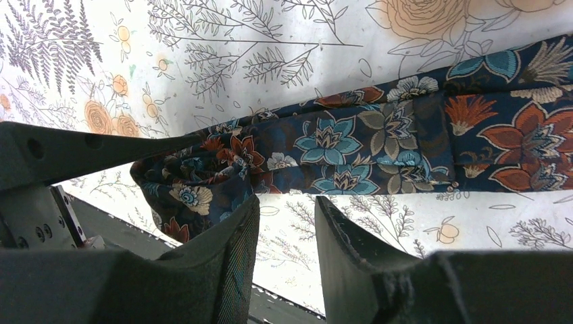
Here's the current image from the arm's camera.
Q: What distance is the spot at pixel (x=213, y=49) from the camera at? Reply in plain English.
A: Measured from the camera, the spot at pixel (x=213, y=49) is 19.4cm away.
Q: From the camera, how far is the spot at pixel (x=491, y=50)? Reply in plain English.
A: Measured from the camera, the spot at pixel (x=491, y=50) is 13.0cm away.
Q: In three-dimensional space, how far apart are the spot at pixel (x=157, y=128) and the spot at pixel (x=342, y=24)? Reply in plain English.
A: The real-world distance between the spot at pixel (x=157, y=128) and the spot at pixel (x=342, y=24) is approximately 17.2cm.
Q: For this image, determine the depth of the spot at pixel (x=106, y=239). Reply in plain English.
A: From the viewpoint of this photo, the spot at pixel (x=106, y=239) is 35.7cm away.
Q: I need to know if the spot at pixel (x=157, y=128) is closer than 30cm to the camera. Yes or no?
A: Yes
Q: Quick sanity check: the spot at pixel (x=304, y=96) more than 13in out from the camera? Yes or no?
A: No
